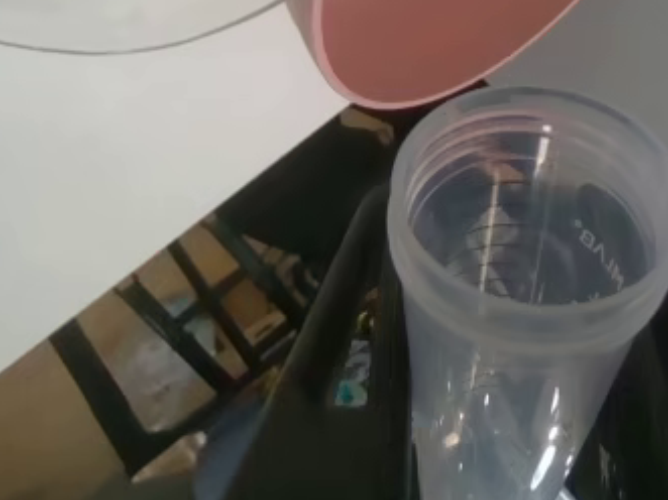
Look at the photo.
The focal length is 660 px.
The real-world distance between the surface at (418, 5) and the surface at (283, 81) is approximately 9 cm.
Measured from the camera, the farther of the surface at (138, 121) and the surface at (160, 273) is the surface at (160, 273).
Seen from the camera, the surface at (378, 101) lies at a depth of 21 cm.
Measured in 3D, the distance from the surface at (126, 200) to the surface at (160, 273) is 105 cm.
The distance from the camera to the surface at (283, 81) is 31 cm.
